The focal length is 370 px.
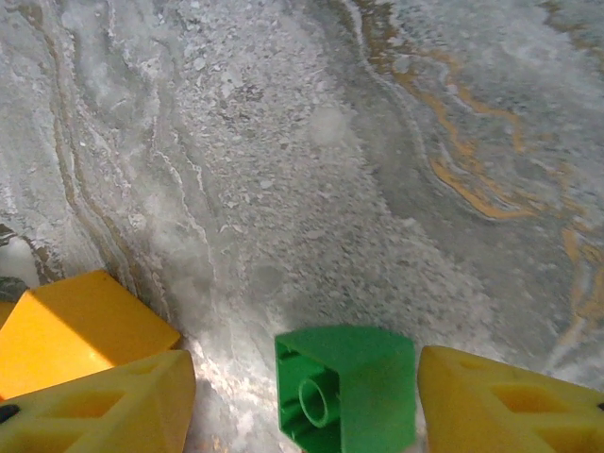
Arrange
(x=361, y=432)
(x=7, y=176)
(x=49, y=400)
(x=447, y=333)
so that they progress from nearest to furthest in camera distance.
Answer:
(x=49, y=400) → (x=361, y=432) → (x=447, y=333) → (x=7, y=176)

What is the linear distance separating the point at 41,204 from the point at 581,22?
186 millimetres

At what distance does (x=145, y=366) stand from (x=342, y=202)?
7.1 cm

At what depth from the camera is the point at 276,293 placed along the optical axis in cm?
12.4

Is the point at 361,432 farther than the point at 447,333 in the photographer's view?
No

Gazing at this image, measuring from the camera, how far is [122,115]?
0.418 ft

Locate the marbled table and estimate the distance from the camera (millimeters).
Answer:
(330, 142), 117 millimeters

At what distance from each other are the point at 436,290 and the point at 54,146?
142 millimetres

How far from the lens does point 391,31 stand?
0.366 feet

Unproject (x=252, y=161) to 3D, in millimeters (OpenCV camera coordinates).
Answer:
(-17, -21, 122)

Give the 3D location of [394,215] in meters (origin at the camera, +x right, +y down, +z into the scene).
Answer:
(0.028, -0.004, 0.116)

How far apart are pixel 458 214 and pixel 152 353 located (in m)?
0.10

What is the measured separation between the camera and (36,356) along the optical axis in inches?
4.06

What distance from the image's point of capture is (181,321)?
13.0 centimetres

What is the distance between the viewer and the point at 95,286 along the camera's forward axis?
0.399 ft

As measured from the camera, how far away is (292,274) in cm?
12.3

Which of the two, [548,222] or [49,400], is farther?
[548,222]

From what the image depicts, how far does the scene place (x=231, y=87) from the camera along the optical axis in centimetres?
12.1
